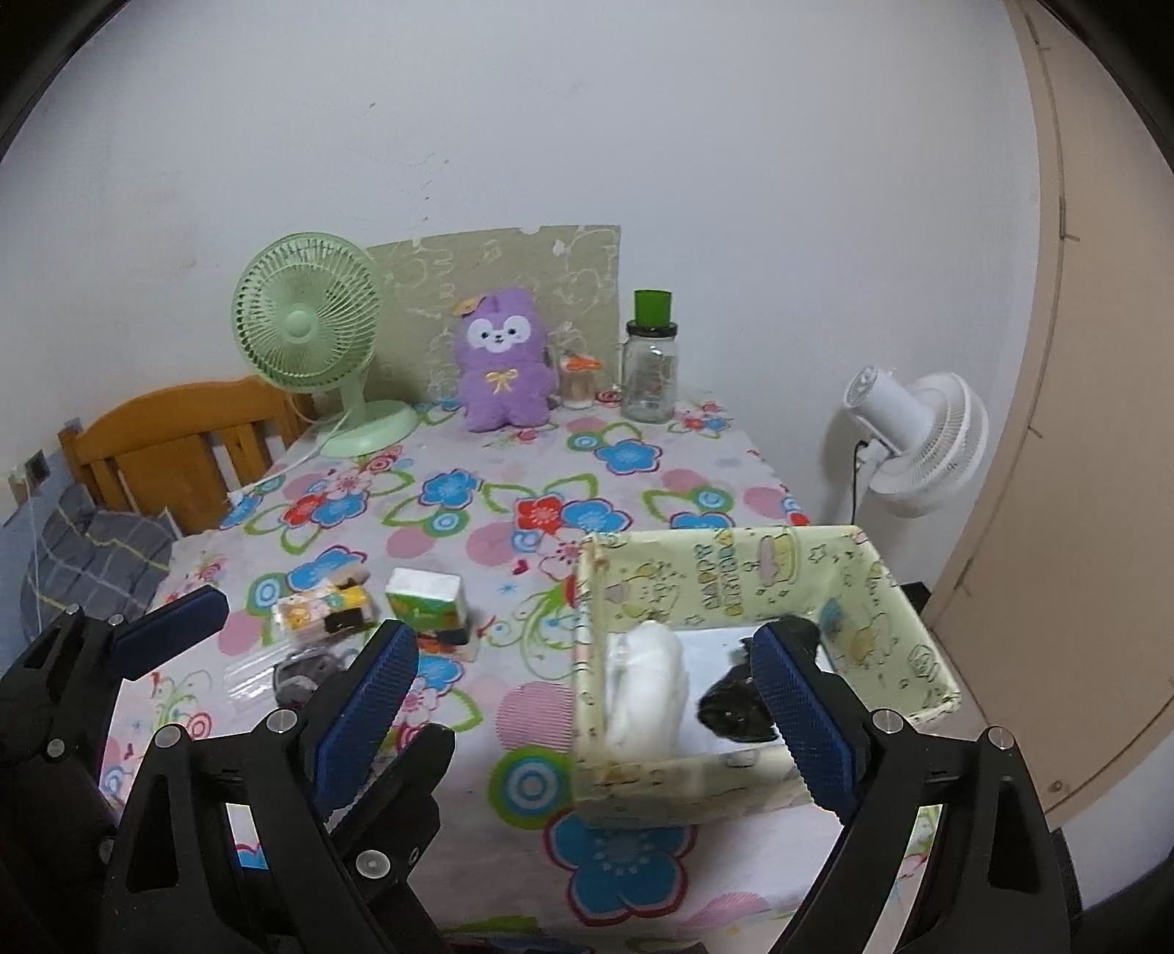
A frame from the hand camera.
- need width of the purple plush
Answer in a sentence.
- Side to side, the width of the purple plush is about 13.2 cm.
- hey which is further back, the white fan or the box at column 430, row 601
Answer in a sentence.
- Between the box at column 430, row 601 and the white fan, the one that lies farther from the camera is the white fan.
